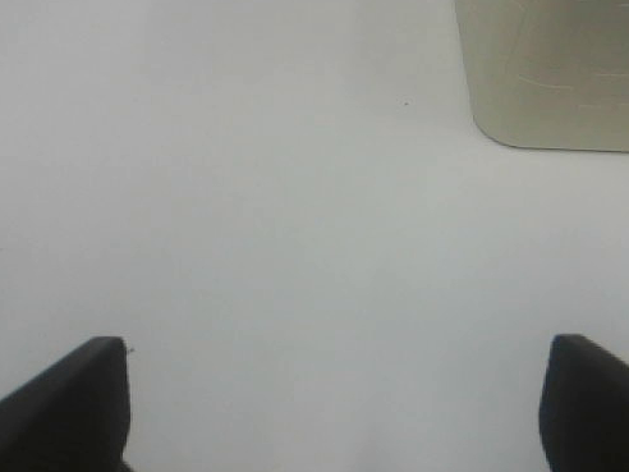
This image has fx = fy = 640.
Give me the depth of pixel <436, 70>. Give it in centimeters. 41.7 centimetres
From the viewpoint of this shot, is pixel <86, 357> under 16 centimetres away? yes
I want to know how far pixel <159, 356> is from the camera. Give it in centimeters. 32.8 centimetres
Which is nearest the camera out of pixel <62, 319> and pixel <68, 362>? pixel <68, 362>
Depth estimate for pixel <93, 7>, please. Give it in centimeters. 44.9 centimetres
